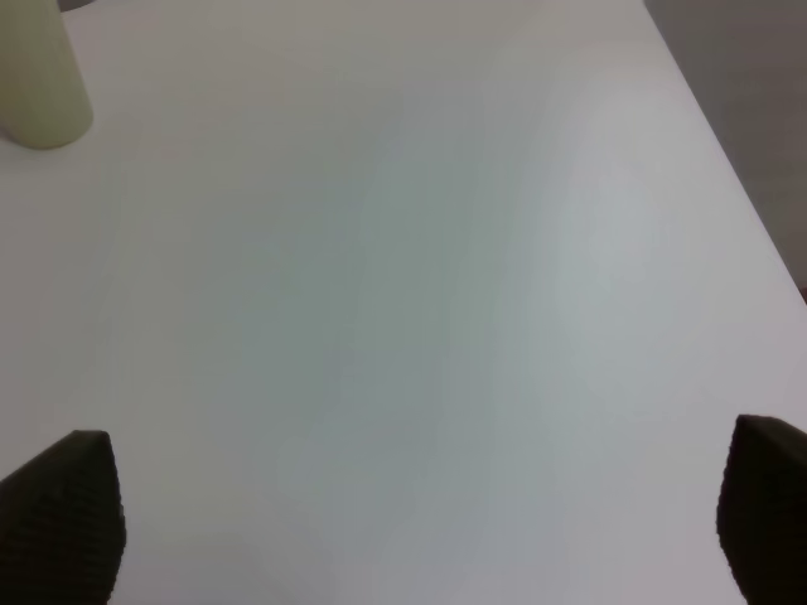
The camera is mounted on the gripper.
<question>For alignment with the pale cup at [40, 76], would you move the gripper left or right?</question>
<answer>left</answer>
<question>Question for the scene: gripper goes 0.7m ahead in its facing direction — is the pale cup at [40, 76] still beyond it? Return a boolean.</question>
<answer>false</answer>
